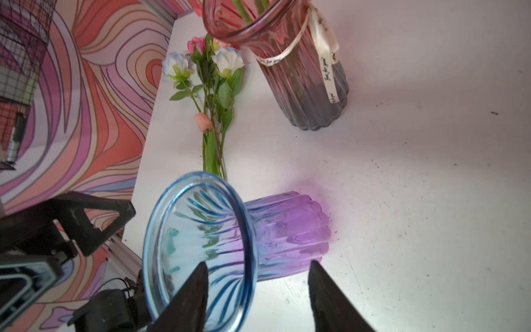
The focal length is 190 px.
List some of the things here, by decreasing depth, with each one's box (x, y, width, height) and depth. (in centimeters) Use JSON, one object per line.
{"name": "artificial flower", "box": [162, 52, 32, 30], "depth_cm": 49.9}
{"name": "artificial flower", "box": [188, 37, 18, 18], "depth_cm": 48.1}
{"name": "artificial flower", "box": [194, 113, 20, 21], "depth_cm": 40.7}
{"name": "artificial flower", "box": [212, 47, 32, 31], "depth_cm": 38.7}
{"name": "pink gray glass vase", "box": [203, 0, 146, 130], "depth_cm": 20.9}

